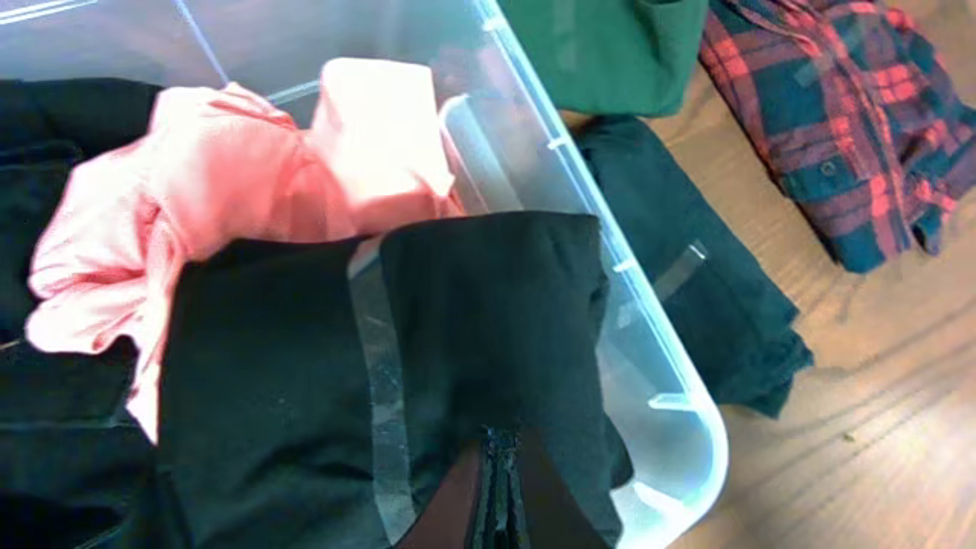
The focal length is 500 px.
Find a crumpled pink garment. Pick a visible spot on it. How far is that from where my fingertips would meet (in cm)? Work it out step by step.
Where the fingertips would meet: pixel (486, 451), depth ≈ 9.5 cm
Crumpled pink garment: pixel (229, 182), depth ≈ 21.0 cm
Ahead = object depth − fingertip depth = 21.0 − 9.5 = 11.5 cm
Right of the fingertips ≈ -11.1 cm
Down from the fingertips ≈ -7.4 cm
Straight-line distance = √(ahead² + right² + down²) = √(11.5² + (-11.1)² + (-7.4)²) = 17.6 cm
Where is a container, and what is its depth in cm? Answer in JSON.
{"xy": [670, 412], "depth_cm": 18.1}
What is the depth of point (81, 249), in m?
0.191
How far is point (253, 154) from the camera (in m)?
0.217
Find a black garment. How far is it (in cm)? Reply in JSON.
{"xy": [382, 380], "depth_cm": 16.7}
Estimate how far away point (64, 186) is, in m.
0.197
